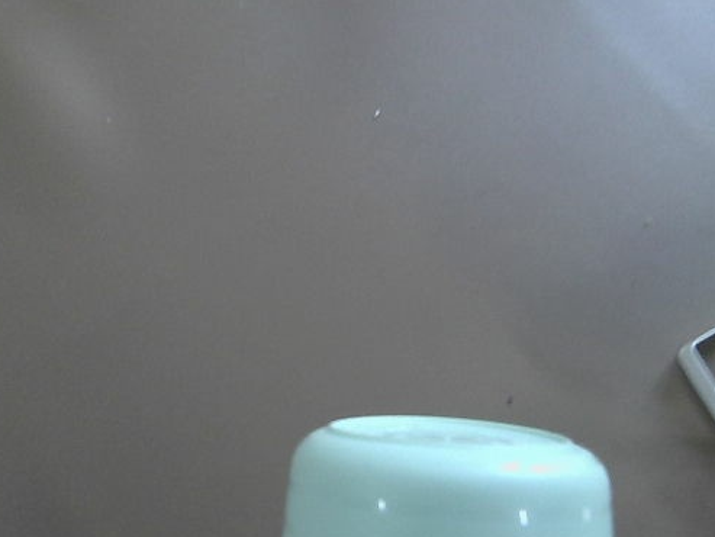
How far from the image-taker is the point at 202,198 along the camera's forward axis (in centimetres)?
38.7

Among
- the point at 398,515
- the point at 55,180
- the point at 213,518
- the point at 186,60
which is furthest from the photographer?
the point at 186,60

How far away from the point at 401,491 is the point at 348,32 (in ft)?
1.277

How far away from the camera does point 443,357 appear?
1.171ft

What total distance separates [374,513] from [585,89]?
390mm

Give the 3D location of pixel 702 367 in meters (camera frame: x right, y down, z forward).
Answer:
(0.183, 0.053, 0.352)

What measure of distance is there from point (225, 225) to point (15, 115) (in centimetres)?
14.3

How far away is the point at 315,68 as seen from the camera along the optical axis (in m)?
0.418

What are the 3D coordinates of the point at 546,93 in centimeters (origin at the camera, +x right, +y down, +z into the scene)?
(11.5, -10.7, 41.5)

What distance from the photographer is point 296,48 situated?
422 mm

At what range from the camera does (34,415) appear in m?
0.342

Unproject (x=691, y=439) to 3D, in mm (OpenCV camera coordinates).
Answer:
(175, 89, 344)

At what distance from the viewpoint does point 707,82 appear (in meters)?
0.420

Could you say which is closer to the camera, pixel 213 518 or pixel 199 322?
pixel 213 518

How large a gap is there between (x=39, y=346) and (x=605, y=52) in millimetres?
373

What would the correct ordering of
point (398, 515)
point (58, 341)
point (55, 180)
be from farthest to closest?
point (55, 180)
point (58, 341)
point (398, 515)

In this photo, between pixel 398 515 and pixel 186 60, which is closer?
pixel 398 515

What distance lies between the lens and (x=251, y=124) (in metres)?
0.404

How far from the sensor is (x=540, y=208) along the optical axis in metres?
0.388

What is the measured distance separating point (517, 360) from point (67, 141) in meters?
0.283

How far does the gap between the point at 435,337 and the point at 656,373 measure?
12.0cm

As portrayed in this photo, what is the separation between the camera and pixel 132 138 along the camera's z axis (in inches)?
15.70

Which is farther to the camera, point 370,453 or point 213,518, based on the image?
point 213,518
